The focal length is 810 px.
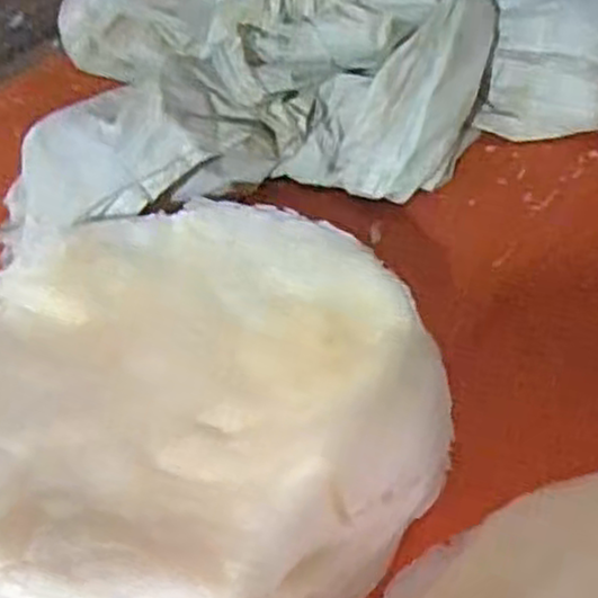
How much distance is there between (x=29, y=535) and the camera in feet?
1.542

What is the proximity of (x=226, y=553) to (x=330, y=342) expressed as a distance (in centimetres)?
18.3

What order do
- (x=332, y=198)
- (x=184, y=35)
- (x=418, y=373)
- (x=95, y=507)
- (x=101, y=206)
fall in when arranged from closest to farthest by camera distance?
(x=95, y=507) < (x=418, y=373) < (x=101, y=206) < (x=332, y=198) < (x=184, y=35)

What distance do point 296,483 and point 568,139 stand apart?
19.36 inches

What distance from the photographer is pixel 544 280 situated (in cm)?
67.4

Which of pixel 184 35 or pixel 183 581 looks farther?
pixel 184 35

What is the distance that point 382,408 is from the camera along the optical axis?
530mm

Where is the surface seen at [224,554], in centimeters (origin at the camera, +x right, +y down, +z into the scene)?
(-4.5, 15.3, 46.3)

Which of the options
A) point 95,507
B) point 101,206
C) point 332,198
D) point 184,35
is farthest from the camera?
point 184,35

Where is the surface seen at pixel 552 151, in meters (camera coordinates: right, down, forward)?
(0.243, -0.136, 0.808)

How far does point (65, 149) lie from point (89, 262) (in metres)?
0.109

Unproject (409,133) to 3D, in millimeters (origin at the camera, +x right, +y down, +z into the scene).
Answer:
(97, -140, 743)

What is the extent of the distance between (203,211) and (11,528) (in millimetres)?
314

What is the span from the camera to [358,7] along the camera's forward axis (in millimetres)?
796

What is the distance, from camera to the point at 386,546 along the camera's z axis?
47.7 cm

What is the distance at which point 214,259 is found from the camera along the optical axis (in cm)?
65.9

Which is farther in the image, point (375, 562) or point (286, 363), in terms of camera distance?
point (286, 363)

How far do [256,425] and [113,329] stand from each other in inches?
5.91

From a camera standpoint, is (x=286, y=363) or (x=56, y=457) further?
(x=286, y=363)

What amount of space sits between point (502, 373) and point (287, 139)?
0.984 feet

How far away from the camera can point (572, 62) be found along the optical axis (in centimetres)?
76.3

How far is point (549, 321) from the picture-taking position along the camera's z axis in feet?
2.140

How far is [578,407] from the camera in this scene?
24.38 inches
